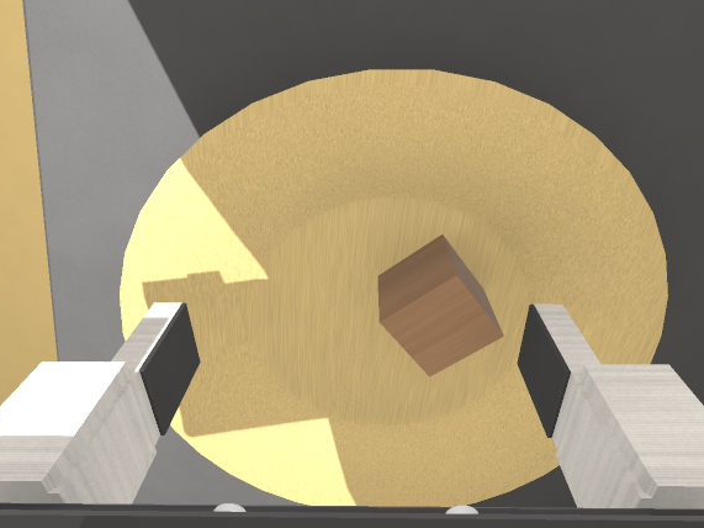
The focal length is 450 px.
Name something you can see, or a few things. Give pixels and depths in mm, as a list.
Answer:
- cube (435,307): 123 mm
- plate (317,249): 145 mm

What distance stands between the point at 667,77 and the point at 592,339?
0.272 ft

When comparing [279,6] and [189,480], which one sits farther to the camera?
[189,480]

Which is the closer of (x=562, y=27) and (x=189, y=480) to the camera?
(x=562, y=27)

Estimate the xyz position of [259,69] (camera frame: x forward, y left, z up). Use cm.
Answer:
(12.3, 2.5, 5.4)

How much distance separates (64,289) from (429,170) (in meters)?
0.13

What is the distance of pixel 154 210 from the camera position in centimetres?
12.5

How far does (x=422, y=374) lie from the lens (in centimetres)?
16.9

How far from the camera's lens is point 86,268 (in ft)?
0.51

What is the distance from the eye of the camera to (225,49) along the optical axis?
0.12 meters

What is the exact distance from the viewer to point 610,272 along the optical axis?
0.441ft

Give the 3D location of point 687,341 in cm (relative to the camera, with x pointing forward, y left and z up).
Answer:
(16.3, -12.5, -2.9)

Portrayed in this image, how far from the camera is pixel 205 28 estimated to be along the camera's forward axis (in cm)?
11.8

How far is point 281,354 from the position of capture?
0.17m

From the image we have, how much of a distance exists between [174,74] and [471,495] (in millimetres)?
186

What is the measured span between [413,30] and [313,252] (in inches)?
2.79

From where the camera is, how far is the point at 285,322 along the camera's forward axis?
159 millimetres
